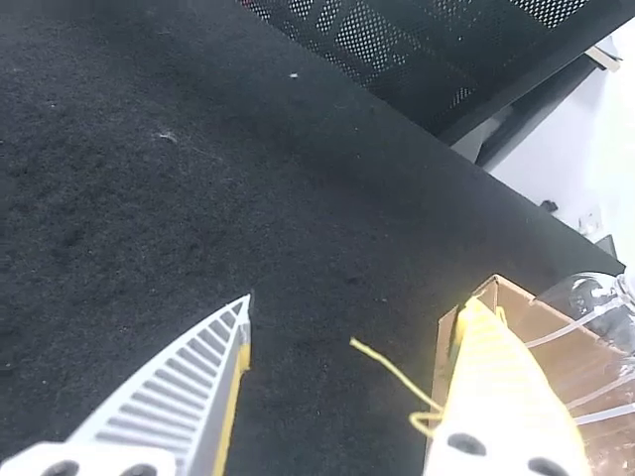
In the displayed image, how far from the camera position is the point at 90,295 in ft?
0.649

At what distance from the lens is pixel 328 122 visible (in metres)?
0.357

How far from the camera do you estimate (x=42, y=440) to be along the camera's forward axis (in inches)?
6.31

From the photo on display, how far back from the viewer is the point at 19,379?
0.168 metres

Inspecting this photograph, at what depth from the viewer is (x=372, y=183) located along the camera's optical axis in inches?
13.13

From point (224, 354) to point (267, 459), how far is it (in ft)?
0.341

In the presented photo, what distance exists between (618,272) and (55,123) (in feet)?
1.505

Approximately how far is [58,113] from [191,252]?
10.9 centimetres

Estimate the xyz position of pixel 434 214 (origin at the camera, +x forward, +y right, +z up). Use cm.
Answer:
(34.3, 9.8, 1.4)

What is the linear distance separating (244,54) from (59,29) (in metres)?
0.133

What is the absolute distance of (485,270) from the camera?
0.328m

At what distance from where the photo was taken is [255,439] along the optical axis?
0.626ft

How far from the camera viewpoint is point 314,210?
0.290m

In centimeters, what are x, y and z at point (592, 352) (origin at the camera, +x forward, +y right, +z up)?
(20.5, 13.0, -5.4)

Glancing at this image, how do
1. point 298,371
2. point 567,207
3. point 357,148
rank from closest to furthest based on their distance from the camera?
point 298,371 → point 357,148 → point 567,207

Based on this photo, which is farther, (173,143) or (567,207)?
(567,207)

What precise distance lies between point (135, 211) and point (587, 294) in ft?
0.720

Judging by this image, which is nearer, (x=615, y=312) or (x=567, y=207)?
(x=615, y=312)

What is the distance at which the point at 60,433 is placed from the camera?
0.537 ft

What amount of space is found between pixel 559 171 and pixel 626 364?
167.8 centimetres

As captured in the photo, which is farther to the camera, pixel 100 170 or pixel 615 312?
pixel 100 170

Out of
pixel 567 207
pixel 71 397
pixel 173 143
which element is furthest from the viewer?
pixel 567 207

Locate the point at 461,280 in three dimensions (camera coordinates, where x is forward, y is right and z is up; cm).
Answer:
(31.0, 10.7, -3.2)
